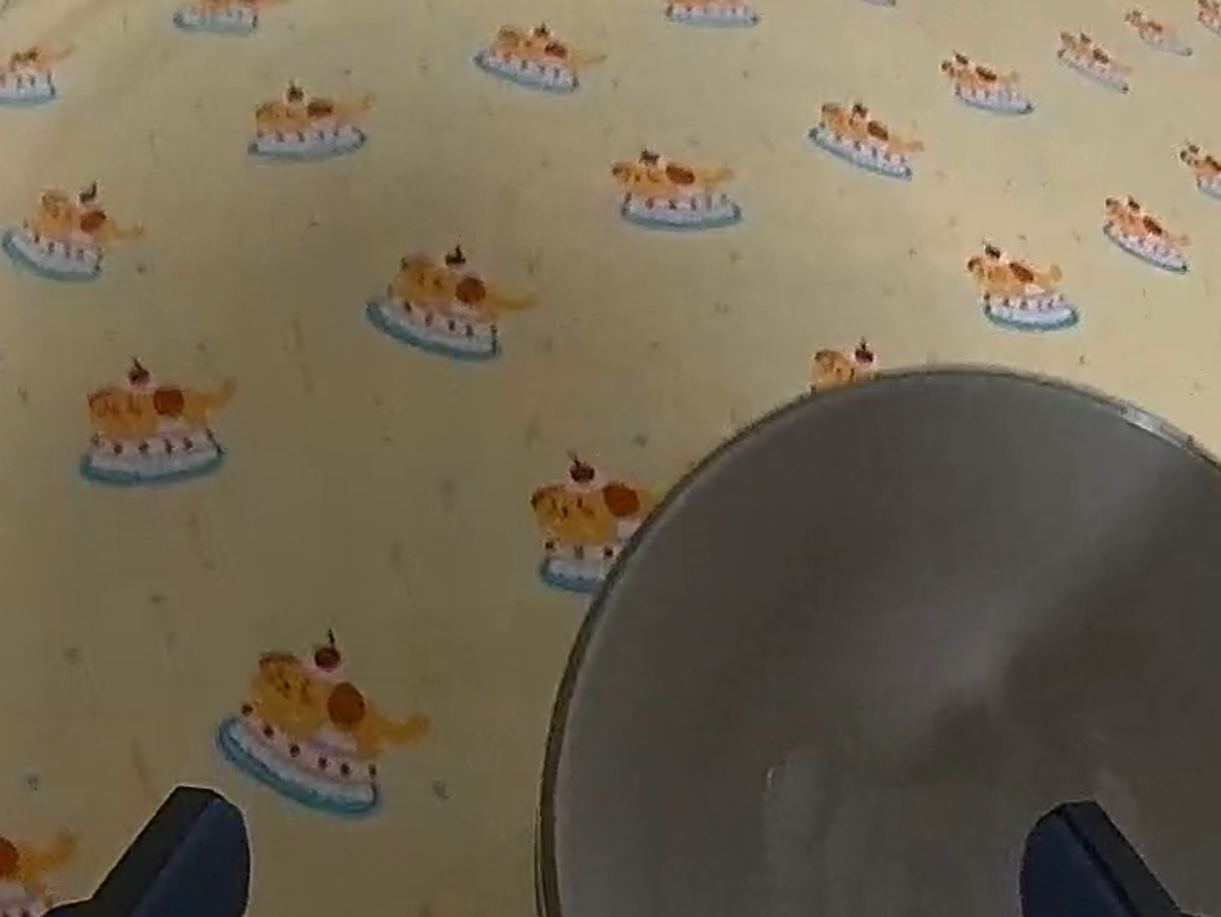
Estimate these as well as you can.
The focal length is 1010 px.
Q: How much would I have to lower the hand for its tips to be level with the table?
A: Approx. 7.8 cm
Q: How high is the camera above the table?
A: Approx. 20.7 cm
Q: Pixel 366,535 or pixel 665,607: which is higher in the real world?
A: Pixel 665,607
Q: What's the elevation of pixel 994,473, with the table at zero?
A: Approx. 9.4 cm
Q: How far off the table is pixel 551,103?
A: Approx. 0.0 cm
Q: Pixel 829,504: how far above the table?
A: Approx. 9.2 cm
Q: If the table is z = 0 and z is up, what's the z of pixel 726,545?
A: Approx. 9.5 cm
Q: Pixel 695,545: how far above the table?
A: Approx. 9.8 cm
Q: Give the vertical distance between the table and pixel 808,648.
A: Approx. 7.7 cm
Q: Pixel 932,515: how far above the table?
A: Approx. 8.8 cm
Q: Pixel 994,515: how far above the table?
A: Approx. 8.9 cm
